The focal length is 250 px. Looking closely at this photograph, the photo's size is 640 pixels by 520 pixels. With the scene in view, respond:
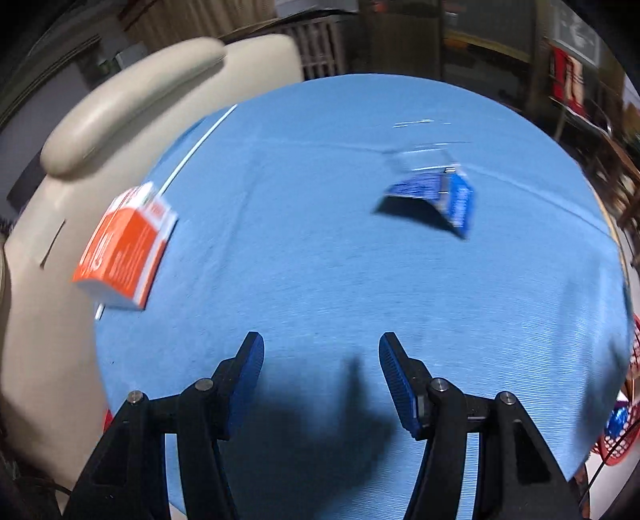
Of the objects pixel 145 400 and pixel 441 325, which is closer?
pixel 145 400

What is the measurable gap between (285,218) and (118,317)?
0.234 metres

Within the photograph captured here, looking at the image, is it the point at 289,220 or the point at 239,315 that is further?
the point at 289,220

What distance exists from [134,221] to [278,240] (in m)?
0.166

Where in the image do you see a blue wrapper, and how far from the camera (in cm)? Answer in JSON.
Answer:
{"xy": [436, 196], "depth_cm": 19.5}

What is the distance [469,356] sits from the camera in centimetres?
14.6

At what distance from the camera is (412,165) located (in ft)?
0.842

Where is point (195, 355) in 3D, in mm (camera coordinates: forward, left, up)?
(182, 105, -68)

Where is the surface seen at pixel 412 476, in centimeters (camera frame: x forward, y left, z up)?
(11.2, -6.1, -13.2)

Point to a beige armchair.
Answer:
(99, 132)

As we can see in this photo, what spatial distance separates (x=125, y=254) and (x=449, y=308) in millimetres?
305

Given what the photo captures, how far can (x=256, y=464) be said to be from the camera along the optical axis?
0.132 m

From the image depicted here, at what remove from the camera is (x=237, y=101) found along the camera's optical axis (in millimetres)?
538

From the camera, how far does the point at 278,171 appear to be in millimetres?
290

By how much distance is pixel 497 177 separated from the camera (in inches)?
8.98

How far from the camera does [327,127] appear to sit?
336 mm

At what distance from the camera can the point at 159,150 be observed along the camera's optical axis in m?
0.414

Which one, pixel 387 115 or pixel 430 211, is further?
pixel 387 115

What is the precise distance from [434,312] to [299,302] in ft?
0.345

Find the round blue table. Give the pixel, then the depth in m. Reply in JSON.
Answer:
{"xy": [340, 259], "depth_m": 0.206}
